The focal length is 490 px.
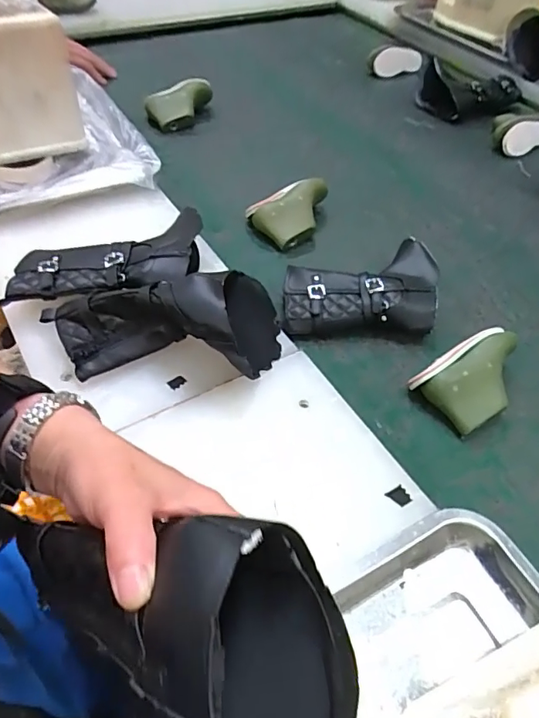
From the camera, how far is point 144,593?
19.1cm

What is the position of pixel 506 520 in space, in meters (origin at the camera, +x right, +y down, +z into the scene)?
(0.221, 0.151, 0.461)

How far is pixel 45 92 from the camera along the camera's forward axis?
607mm

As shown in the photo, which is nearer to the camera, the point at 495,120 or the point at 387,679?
the point at 387,679

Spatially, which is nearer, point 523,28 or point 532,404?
point 532,404

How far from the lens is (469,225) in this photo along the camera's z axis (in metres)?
0.768

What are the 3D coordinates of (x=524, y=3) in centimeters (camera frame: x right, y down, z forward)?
(59.7, -83.1, 115.1)

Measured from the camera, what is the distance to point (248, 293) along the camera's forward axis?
508 millimetres

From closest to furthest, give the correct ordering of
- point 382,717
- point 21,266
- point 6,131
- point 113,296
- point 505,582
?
point 382,717
point 505,582
point 113,296
point 21,266
point 6,131

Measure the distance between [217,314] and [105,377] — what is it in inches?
5.30

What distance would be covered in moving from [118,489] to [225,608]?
7.0 cm

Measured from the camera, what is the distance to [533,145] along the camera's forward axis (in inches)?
36.97

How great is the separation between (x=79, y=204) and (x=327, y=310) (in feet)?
1.110

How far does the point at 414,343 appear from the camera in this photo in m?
0.599

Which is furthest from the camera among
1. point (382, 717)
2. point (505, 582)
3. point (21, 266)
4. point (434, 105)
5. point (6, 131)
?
point (434, 105)

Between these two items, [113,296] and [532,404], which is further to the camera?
[532,404]

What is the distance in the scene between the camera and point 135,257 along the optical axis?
0.524 metres

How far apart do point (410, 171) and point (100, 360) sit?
0.683m

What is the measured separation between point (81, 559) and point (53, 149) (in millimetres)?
591

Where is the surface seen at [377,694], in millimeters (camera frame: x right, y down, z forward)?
(71, 219, 323)

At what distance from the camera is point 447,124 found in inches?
38.94

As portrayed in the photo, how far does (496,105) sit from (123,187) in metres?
0.814

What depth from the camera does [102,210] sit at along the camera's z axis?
632 mm
